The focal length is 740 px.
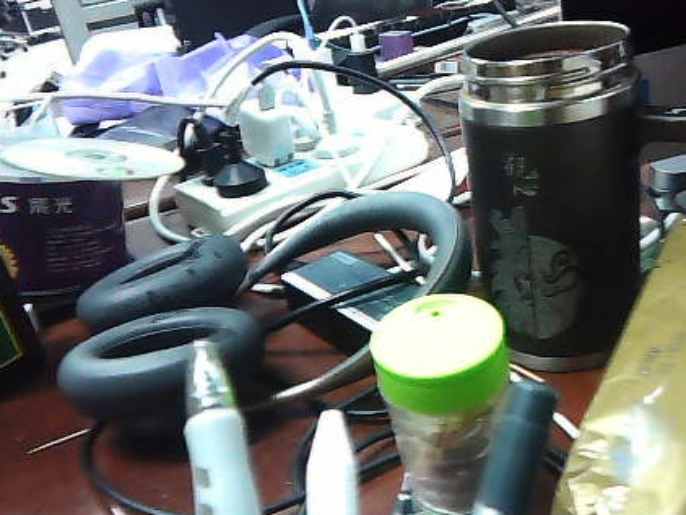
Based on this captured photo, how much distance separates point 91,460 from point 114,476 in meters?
0.021

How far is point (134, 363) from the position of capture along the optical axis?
0.351 metres

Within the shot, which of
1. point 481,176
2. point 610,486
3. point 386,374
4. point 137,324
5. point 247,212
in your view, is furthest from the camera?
point 247,212

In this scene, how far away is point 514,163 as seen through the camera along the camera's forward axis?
325mm

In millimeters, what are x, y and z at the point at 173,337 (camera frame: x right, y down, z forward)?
(-87, 41, 387)

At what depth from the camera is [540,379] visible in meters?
0.361

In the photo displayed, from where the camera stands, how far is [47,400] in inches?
17.38

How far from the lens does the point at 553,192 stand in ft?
1.061

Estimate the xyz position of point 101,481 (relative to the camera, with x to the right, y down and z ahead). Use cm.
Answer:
(-11.4, 10.7, 36.0)

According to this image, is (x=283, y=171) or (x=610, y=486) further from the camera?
(x=283, y=171)

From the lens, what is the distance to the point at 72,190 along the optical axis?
512 millimetres

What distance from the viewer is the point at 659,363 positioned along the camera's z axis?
209 millimetres

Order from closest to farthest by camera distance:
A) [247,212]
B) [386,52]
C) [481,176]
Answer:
[481,176] → [247,212] → [386,52]

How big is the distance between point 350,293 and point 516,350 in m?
0.097

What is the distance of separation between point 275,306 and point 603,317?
0.715ft

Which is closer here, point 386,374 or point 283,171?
point 386,374

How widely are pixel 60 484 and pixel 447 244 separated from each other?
229 mm

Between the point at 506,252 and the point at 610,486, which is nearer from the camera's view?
the point at 610,486

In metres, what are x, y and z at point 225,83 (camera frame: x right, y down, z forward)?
(-0.126, -0.187, 0.821)

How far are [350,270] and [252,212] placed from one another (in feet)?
0.504

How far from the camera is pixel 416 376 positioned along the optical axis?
10.11 inches

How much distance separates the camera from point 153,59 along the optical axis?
90.4 centimetres

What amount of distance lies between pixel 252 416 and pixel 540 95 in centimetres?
21.2
